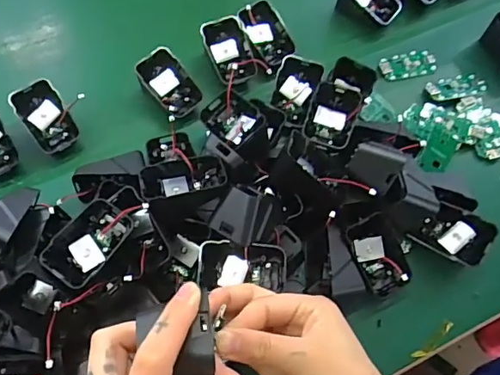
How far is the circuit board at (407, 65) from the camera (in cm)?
53.2
